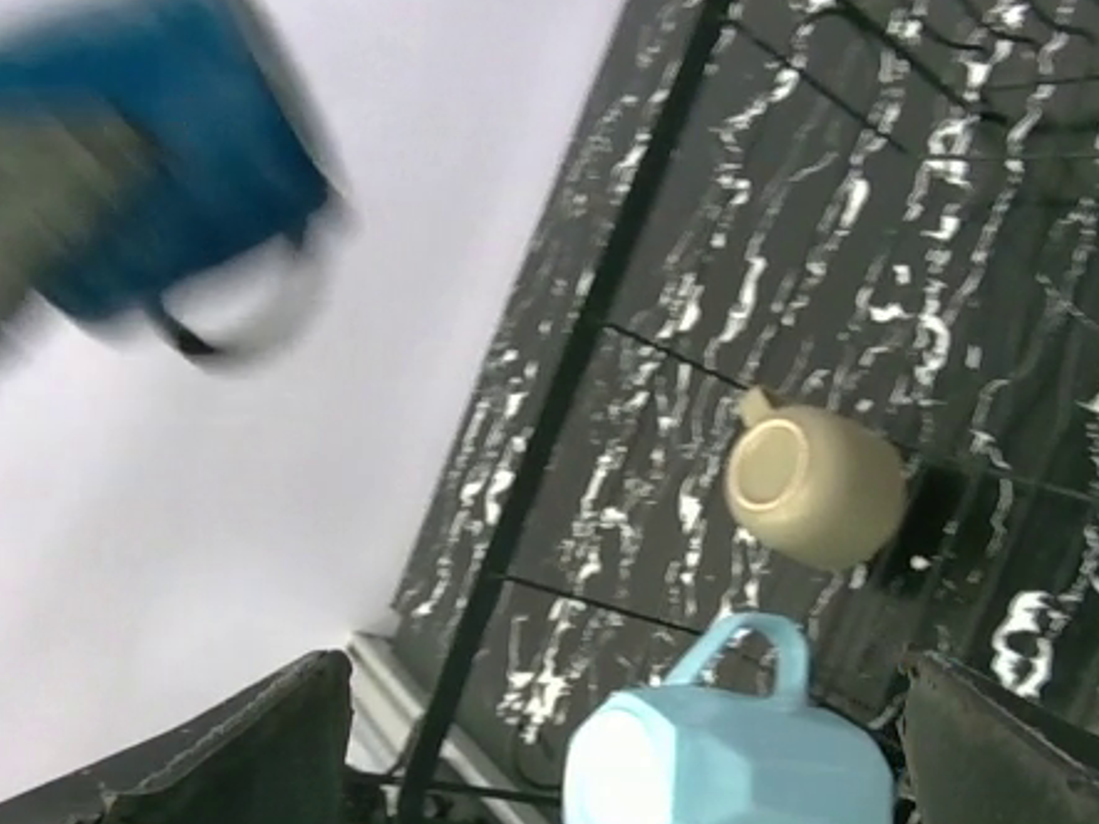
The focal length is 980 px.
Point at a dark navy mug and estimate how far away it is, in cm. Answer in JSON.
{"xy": [169, 48], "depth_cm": 24.7}
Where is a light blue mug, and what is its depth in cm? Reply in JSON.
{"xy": [705, 792], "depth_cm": 32.3}
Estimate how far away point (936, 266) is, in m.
0.46
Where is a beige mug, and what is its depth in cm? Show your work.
Pixel: (814, 487)
Opposite edges: (729, 458), (901, 515)
Size in the image = √((901 - 729)² + (515 - 458)²) = 181 px
True size ≈ 7.6 cm
Depth = focal length × true size / size in the image = 980 × 7.6 / 181 = 41.1 cm
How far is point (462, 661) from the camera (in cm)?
41.4
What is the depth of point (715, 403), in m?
0.56
